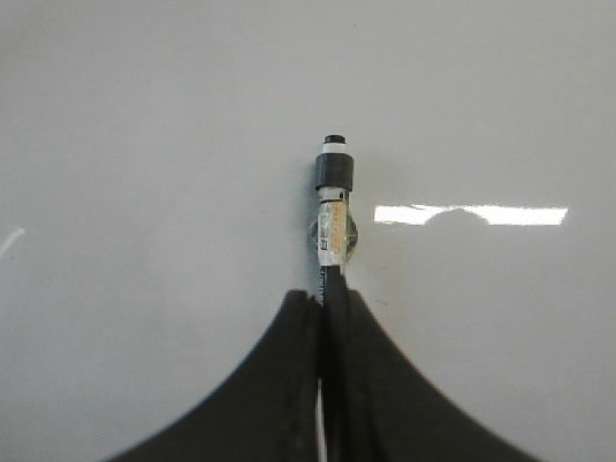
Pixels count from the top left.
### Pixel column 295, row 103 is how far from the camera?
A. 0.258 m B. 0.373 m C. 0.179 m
B

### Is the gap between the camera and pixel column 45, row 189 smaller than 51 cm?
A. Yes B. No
A

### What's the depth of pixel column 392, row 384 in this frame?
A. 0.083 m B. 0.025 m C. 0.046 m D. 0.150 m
A

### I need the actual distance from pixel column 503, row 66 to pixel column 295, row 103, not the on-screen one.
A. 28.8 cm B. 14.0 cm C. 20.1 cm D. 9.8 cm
B

